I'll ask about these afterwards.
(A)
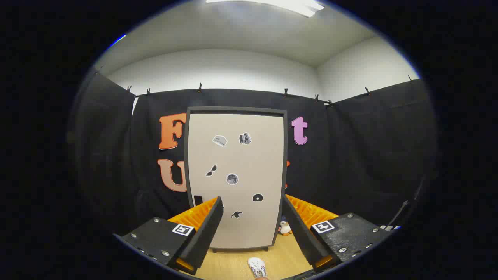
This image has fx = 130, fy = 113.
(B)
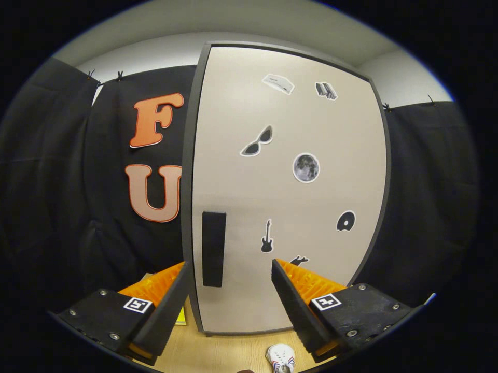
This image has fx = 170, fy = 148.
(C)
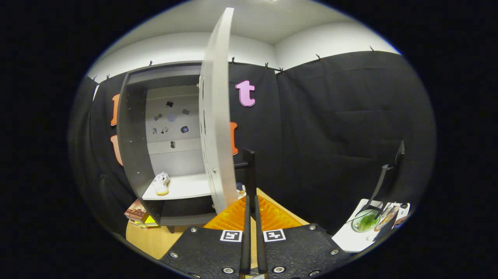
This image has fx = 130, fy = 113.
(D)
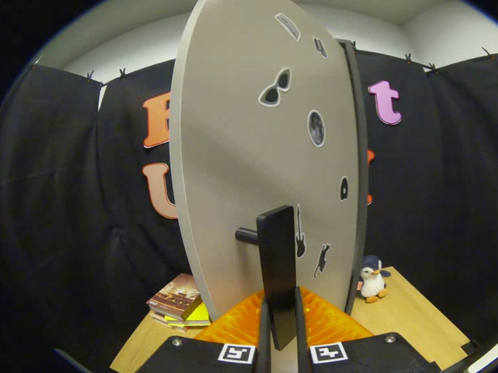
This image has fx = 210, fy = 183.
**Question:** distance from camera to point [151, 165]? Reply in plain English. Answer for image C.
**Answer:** Roughly 580mm.

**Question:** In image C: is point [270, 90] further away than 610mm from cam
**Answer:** yes

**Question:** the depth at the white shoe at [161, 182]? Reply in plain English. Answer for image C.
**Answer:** It's 456mm away.

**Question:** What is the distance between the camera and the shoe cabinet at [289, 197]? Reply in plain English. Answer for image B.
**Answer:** The depth is 238mm.

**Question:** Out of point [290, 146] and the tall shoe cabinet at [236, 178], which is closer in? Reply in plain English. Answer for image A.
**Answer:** The tall shoe cabinet at [236, 178] is closer.

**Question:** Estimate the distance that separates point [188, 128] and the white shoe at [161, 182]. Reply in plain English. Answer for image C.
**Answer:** Just about 395mm.

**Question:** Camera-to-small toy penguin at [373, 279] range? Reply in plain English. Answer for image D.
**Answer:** 646mm, roughly.

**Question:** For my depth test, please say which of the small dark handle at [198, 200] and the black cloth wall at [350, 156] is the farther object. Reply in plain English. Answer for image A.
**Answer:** the black cloth wall

